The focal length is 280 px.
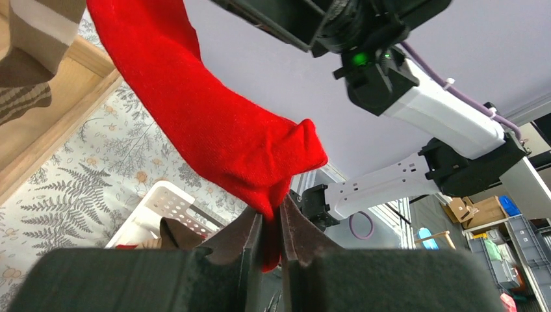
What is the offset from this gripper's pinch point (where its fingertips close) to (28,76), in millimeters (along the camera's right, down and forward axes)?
(-227, -95, 105)

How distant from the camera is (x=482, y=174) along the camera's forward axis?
1.321 ft

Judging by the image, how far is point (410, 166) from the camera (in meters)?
0.477

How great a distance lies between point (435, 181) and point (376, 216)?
1.796ft

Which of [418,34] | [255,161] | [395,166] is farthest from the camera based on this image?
[418,34]

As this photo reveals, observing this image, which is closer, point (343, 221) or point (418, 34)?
point (418, 34)

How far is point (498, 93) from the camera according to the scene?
2.201 feet

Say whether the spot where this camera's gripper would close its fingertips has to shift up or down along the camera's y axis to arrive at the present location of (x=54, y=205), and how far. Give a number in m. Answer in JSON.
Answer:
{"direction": "down", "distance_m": 0.048}

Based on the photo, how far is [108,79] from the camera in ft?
1.616

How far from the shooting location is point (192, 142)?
10.7 cm

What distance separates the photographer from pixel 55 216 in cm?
39.4

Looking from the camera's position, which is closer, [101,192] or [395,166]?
[101,192]

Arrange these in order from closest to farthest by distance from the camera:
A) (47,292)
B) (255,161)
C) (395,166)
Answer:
1. (47,292)
2. (255,161)
3. (395,166)

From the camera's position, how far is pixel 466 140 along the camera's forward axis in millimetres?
372

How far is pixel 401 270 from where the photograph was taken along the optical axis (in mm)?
32

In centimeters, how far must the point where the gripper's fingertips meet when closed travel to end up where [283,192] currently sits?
3.4

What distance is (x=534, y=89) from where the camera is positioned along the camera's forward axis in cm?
64.8

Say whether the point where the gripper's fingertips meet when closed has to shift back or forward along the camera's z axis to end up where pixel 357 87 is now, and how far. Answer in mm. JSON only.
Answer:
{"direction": "forward", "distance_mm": 138}

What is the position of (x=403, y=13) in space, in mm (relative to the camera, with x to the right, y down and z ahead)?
(115, -132, 251)

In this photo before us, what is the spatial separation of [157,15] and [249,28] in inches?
25.25

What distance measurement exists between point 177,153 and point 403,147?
63.6cm

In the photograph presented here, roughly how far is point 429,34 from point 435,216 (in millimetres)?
3364

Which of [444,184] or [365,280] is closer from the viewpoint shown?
[365,280]

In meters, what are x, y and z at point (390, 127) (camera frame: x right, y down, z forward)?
(0.323, -0.089, 0.795)

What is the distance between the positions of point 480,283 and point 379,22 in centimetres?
28.7

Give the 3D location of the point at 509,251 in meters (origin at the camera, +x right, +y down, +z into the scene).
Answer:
(2.816, 1.125, 3.338)

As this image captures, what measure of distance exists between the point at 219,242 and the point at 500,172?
0.460 m
